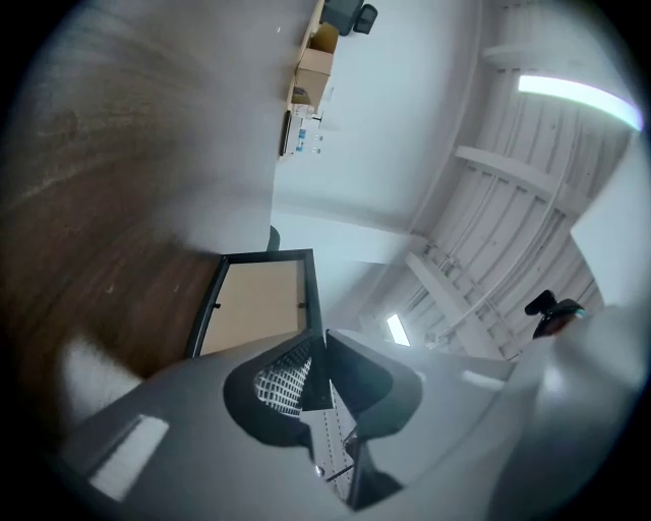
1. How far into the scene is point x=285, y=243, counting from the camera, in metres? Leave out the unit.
1.7
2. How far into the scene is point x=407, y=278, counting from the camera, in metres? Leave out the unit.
2.4
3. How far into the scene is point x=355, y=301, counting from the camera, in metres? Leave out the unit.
3.0
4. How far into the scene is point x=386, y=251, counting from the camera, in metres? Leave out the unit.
2.0
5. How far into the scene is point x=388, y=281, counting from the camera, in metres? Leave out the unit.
2.6
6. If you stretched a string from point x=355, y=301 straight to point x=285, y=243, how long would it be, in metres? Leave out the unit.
1.9
